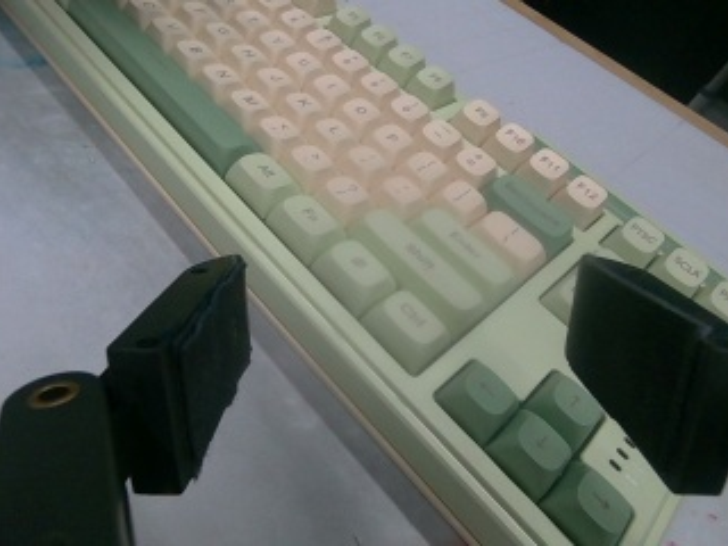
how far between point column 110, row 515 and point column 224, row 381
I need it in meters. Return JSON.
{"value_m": 0.038}
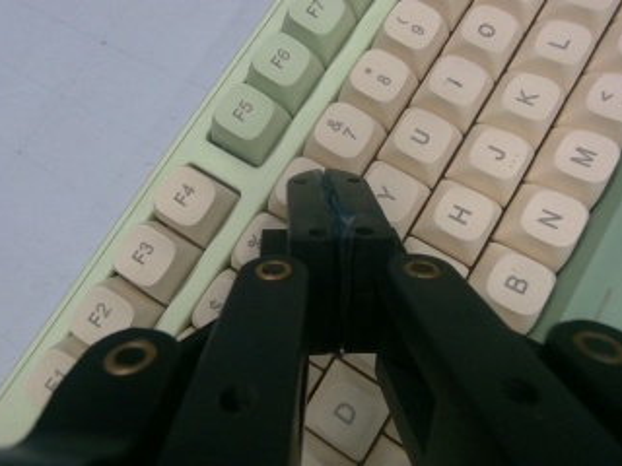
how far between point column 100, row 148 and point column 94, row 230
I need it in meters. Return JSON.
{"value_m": 0.035}
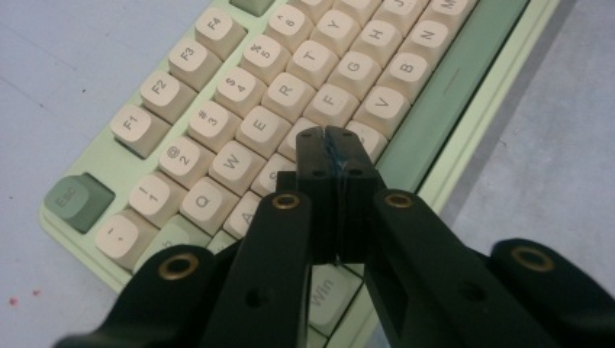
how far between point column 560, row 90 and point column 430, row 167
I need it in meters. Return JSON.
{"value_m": 0.081}
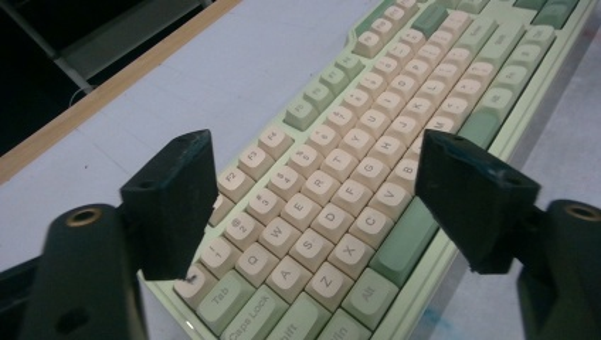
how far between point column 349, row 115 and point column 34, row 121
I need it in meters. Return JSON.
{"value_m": 1.674}
